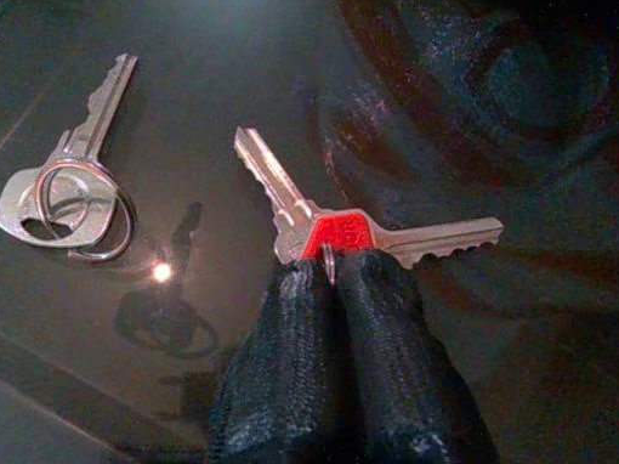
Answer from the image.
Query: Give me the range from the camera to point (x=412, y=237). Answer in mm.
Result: The camera is 123 mm from point (x=412, y=237).
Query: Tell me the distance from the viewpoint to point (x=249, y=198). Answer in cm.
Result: That's 14.6 cm.
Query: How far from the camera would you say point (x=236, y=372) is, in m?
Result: Around 0.069 m.
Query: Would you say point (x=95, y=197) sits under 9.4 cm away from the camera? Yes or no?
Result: No.
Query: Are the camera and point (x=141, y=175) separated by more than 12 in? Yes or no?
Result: No.
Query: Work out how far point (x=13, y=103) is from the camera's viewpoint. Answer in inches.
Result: Maybe 6.2 in.
